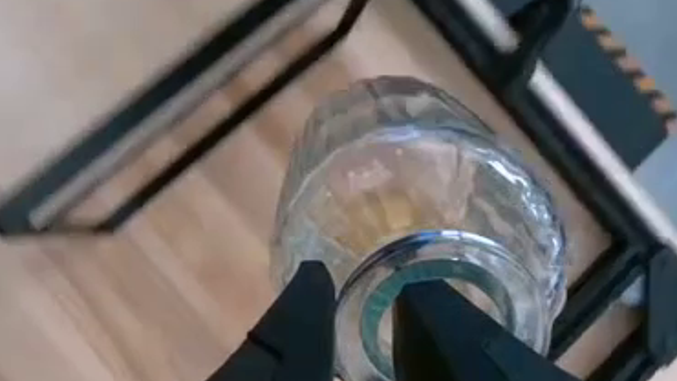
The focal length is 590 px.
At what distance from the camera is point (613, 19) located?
138.2 cm

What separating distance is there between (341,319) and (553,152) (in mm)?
343

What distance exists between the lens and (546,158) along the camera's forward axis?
42.5 centimetres

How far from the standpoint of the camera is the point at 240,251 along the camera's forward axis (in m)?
0.380

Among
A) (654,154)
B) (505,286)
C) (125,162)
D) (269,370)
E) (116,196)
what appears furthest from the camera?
(654,154)

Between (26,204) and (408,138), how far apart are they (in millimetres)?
136

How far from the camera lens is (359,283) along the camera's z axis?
10.8 centimetres

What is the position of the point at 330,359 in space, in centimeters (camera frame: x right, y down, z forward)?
(-0.1, 2.0, 7.2)

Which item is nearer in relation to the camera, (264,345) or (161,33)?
(264,345)

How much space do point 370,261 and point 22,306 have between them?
0.321 meters

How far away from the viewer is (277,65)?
1.290ft

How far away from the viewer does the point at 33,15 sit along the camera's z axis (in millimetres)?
227

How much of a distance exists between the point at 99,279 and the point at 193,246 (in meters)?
0.061

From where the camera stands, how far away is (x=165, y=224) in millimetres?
373

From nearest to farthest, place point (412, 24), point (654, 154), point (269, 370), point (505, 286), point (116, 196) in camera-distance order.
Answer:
point (269, 370)
point (505, 286)
point (116, 196)
point (412, 24)
point (654, 154)

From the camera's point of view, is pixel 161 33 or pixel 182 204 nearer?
pixel 161 33

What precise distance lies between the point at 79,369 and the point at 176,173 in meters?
0.135

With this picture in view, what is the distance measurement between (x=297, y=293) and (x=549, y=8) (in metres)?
0.374

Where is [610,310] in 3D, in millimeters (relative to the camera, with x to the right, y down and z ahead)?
(185, 82, 418)

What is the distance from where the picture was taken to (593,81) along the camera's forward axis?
1.339 metres

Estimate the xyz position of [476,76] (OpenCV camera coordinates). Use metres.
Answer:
(0.094, -0.079, 0.418)

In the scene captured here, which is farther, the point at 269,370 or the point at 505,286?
the point at 505,286

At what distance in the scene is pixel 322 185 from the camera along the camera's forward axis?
0.398ft
